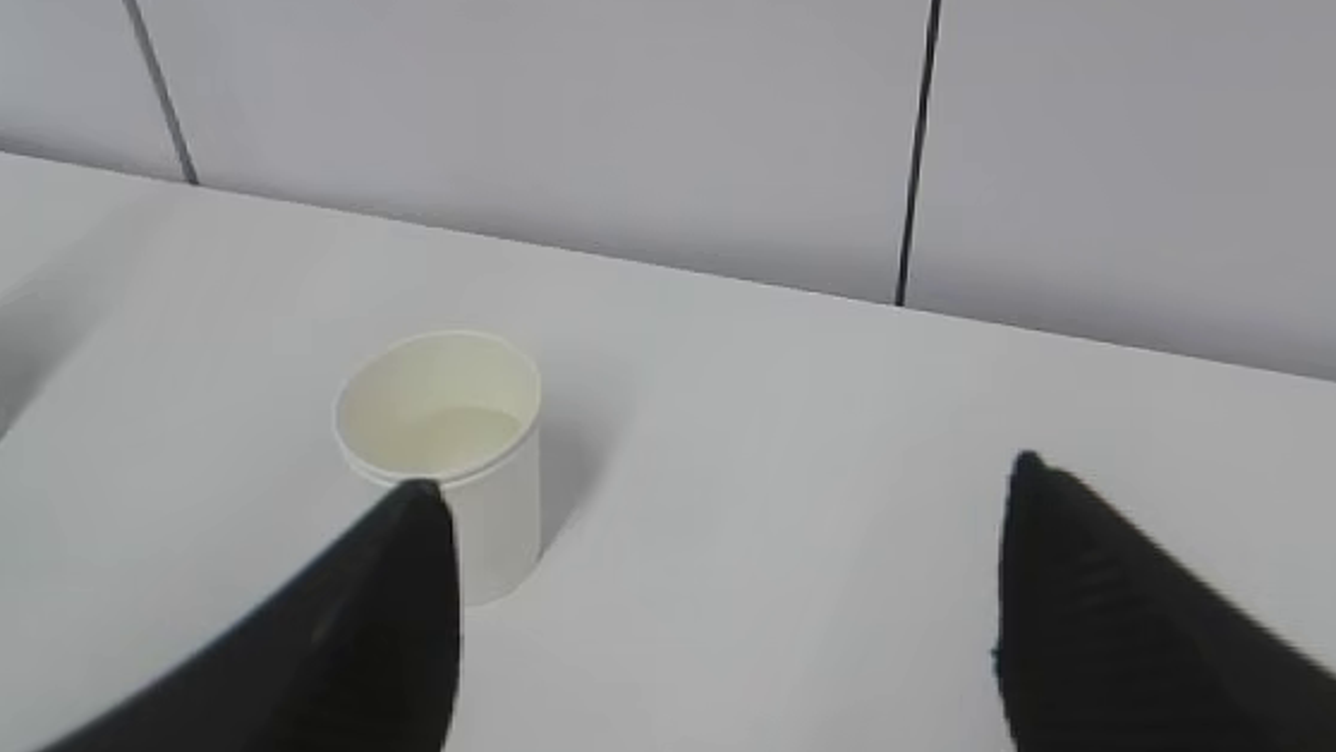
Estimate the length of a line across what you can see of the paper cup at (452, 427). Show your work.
Physical span ≈ 8.9 cm
Edges: (389, 351), (539, 531)
Span in pixels = √((539 - 389)² + (531 - 351)²) = 234 px
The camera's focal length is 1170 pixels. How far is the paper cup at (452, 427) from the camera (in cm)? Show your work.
Depth = focal length × physical span / span in pixels = 1170 × 8.9 / 234 = 44.5 cm
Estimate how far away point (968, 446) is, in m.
0.52
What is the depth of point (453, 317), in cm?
58.1
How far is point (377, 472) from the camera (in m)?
0.40
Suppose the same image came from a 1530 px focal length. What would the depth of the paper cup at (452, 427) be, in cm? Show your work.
Depth = focal length × physical span / span in pixels = 1530 × 8.9 / 234 = 58.2 cm
